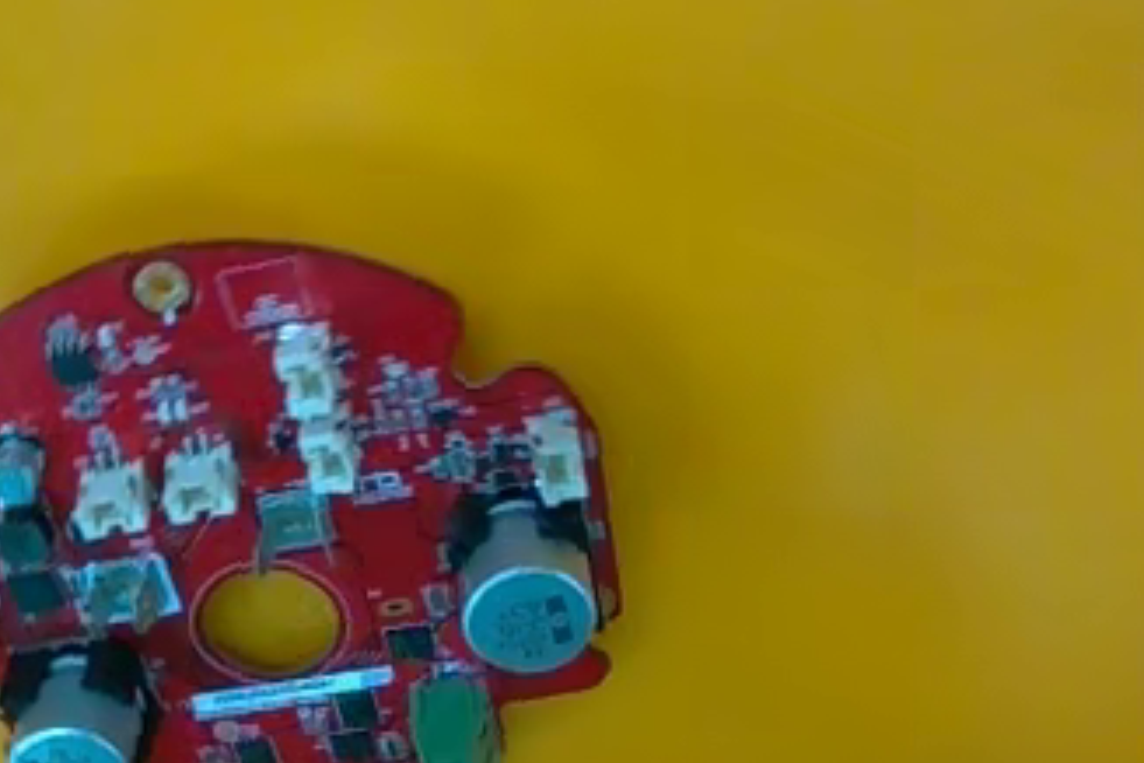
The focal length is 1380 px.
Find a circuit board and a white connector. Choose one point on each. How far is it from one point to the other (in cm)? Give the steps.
Circuit board: pixel (110, 453), depth: about 16.7 cm
White connector: pixel (558, 460), depth: about 16.3 cm
Gap across the image: about 5.4 cm
Depth gap = 16.7 - 16.3 = 0.4 cm
Distance = sqrt(gap across the image^2 + depth gap^2) = sqrt(5.4^2 + 0.4^2) = 5.4 cm
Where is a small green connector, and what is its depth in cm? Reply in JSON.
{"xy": [460, 740], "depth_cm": 18.1}
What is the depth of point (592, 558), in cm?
17.3
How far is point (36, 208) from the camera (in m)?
0.168
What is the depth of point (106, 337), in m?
0.160
